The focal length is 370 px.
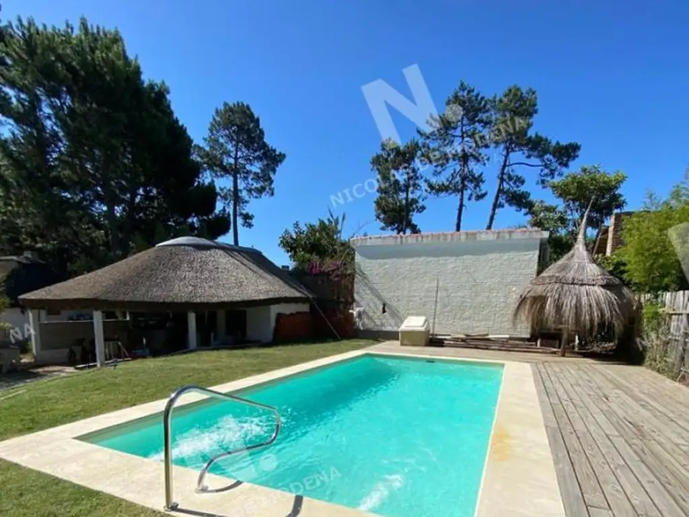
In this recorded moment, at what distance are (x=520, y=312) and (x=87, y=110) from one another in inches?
844

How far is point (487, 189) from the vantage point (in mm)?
23312

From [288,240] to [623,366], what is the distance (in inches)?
663

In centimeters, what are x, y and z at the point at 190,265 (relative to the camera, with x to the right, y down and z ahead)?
(-633, 29, 1511)

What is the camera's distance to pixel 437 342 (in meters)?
13.8

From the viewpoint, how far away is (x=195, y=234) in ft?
72.0

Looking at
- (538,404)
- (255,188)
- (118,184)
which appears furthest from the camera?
(255,188)

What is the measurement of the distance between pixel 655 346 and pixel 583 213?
1454cm

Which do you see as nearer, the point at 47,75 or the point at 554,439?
the point at 554,439

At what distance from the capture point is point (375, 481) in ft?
14.4

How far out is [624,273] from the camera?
499 inches

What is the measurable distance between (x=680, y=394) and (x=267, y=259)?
16556 mm

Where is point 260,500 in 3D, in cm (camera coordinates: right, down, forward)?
(-71, 206, 314)

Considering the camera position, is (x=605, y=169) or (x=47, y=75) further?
(x=605, y=169)

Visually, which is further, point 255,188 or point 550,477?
point 255,188

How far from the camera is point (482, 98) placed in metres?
22.1

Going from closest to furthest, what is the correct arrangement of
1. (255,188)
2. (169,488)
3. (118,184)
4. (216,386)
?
(169,488)
(216,386)
(118,184)
(255,188)

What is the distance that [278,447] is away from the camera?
533cm

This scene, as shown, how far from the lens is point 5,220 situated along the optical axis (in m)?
20.4

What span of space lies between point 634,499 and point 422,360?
8133 mm

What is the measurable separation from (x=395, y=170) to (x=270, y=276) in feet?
43.5

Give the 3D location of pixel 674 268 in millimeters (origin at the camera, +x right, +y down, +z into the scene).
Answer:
(8227, 260, 9188)

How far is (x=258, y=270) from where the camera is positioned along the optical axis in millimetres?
16719
